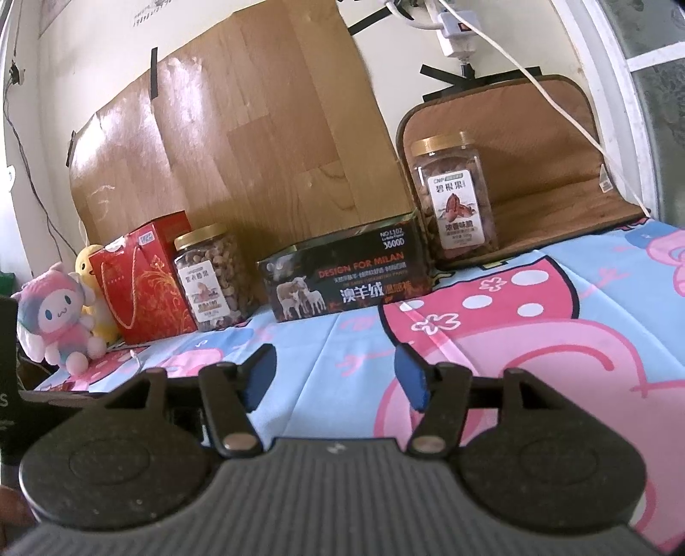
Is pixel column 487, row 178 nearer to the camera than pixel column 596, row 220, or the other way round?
pixel column 596, row 220
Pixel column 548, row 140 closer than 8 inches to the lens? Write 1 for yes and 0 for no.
0
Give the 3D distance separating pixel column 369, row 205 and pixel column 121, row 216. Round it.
21 inches
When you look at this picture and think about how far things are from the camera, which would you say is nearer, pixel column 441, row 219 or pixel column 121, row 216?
pixel column 441, row 219
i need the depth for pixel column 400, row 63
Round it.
17 inches
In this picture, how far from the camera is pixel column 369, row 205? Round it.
20 inches
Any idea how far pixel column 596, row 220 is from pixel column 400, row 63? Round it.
15 inches
